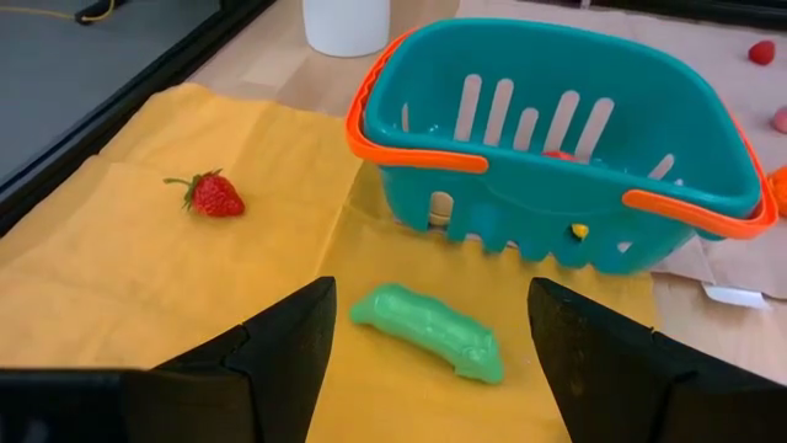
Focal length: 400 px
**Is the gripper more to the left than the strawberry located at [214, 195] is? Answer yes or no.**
No.

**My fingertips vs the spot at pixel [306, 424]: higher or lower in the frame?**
Higher.

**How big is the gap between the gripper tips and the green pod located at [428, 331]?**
About 11.2 cm.

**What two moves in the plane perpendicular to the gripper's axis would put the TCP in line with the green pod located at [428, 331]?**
0.7 cm to the right; 7.1 cm down.

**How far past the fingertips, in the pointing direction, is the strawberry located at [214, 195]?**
About 16.6 cm.

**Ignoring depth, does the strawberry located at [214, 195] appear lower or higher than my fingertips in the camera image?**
Higher.

